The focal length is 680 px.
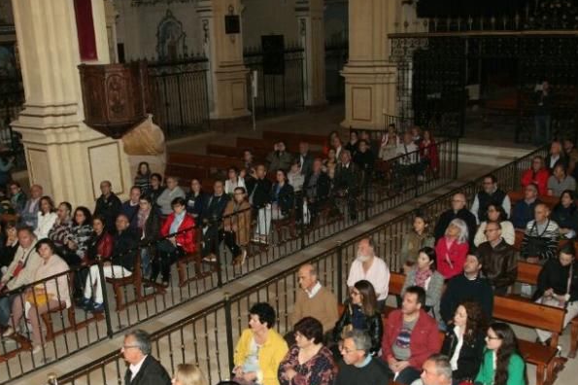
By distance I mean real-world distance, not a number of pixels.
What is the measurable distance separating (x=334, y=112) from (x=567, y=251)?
16819 millimetres

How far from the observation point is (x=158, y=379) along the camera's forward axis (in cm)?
511

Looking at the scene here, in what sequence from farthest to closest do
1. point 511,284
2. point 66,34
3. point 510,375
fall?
point 66,34, point 511,284, point 510,375

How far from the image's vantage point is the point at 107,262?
29.7 ft

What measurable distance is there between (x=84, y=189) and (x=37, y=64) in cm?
214

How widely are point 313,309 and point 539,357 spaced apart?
2.23 metres

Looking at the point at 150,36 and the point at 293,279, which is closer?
the point at 293,279

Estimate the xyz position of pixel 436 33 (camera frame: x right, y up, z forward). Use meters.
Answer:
(3.57, 3.82, 16.92)

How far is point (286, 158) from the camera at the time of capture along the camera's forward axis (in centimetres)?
1388

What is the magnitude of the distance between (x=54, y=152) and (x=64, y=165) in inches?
10.6

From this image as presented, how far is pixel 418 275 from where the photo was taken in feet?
24.4

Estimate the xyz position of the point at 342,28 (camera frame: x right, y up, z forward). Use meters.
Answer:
(2.14, 6.57, 28.07)

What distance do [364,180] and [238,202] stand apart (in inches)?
121

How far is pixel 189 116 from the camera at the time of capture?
71.1 ft

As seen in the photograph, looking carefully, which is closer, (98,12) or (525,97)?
(98,12)

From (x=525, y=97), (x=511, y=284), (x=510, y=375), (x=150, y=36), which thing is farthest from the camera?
(x=150, y=36)

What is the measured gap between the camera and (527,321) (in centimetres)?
706

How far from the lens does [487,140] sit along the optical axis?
58.3 ft

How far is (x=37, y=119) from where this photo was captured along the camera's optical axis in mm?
11262

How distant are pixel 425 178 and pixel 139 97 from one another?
21.5 feet

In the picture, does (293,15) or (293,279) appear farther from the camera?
(293,15)

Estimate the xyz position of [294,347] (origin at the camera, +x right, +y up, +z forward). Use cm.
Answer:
(5, -135, 588)

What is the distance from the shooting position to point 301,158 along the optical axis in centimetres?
1321
